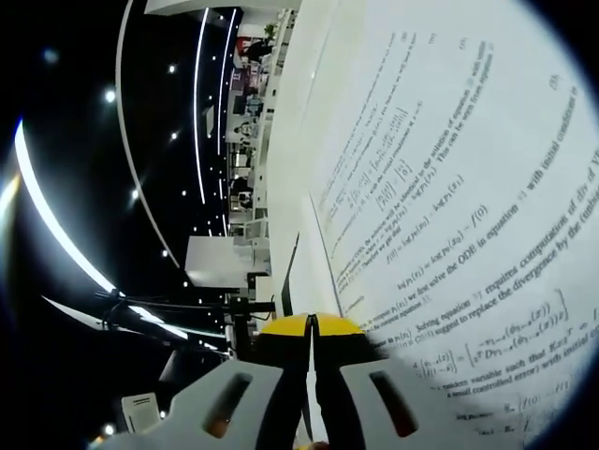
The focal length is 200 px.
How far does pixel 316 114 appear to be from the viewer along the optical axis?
192mm

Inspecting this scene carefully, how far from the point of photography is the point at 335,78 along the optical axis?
14.0cm

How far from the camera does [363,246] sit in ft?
0.30

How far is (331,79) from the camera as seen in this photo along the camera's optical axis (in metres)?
0.15

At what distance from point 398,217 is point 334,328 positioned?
61mm

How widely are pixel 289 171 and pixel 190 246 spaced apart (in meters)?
4.91

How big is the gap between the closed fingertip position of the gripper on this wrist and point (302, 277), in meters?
0.10

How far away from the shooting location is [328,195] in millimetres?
138

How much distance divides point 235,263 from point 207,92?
486.6cm

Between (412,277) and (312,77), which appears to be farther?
(312,77)

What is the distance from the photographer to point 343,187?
0.11 meters

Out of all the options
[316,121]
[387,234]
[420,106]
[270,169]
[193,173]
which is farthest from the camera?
[193,173]

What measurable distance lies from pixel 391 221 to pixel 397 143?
3.2 centimetres

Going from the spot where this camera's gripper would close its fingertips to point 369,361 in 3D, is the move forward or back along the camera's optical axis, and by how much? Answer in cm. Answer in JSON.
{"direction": "back", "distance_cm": 6.0}

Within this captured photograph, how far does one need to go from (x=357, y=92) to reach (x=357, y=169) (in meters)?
0.05

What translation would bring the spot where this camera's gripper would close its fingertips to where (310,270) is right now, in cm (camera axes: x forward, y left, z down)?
(6.2, 0.1, -2.2)

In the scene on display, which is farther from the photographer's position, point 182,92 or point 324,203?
point 182,92

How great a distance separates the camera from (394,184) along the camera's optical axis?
72 millimetres

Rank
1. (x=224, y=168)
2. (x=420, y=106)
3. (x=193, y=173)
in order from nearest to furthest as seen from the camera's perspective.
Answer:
(x=420, y=106) → (x=193, y=173) → (x=224, y=168)

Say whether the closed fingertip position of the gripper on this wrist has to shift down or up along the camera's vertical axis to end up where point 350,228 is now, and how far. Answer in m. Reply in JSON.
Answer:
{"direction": "up", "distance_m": 0.062}

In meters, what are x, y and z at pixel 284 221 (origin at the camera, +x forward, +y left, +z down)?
(0.371, 0.041, -0.014)

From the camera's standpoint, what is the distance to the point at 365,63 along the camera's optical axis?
8.2 centimetres

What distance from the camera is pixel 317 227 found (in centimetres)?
15.8

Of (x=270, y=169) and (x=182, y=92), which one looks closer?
(x=270, y=169)

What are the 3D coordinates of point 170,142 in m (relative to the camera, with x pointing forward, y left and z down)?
(3.155, 2.881, -1.839)

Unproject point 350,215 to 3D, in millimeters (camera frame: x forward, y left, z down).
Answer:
(107, -24, -8)

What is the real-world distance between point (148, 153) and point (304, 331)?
4.07 meters
